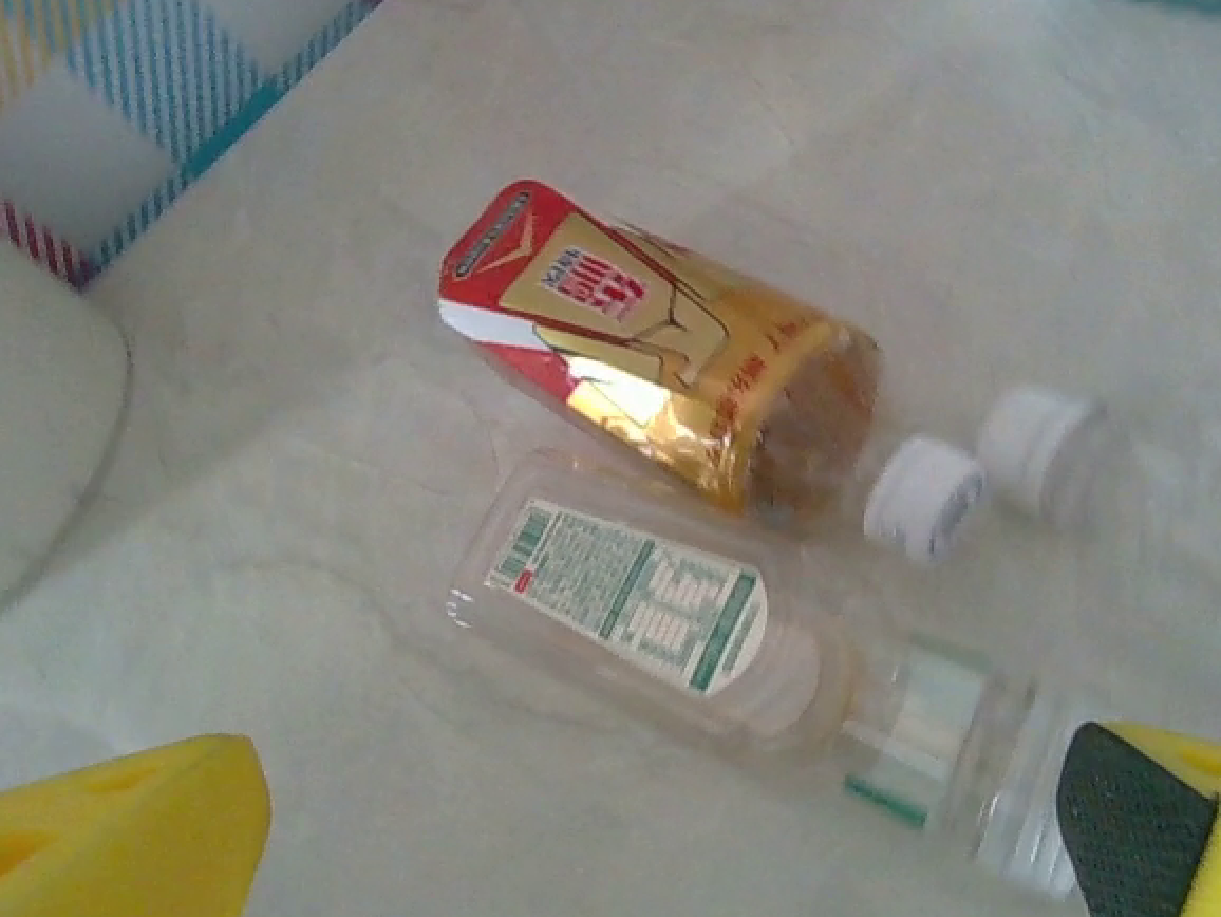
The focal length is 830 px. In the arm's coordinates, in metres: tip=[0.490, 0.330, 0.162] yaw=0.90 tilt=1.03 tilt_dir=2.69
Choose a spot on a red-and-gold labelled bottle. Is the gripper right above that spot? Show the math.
Red-and-gold labelled bottle: at (655, 353)
Spot straight below the gripper: (854, 869)
Offset right in the picture: about -0.028 m
Offset up in the picture: about 0.122 m
Picture right, in the arm's axes = (cos(yaw), sin(yaw)) = (cos(0.90), sin(0.90)) = (0.622, 0.783)
Picture up, in the arm's axes = (-sin(yaw), cos(yaw)) = (-0.783, 0.622)
Move = offset right * picture right + offset up * picture up = -0.028 * (0.622, 0.783) + 0.122 * (-0.783, 0.622) = (-0.113, 0.054) m
New position = tip + move = (0.490, 0.330) + (-0.113, 0.054) = (0.377, 0.384) m
Length of the move = sqrt((-0.113)^2 + 0.054^2) = 0.125 m
Lined up (within 0.02 m)? 0.125 >= 0.02, so no
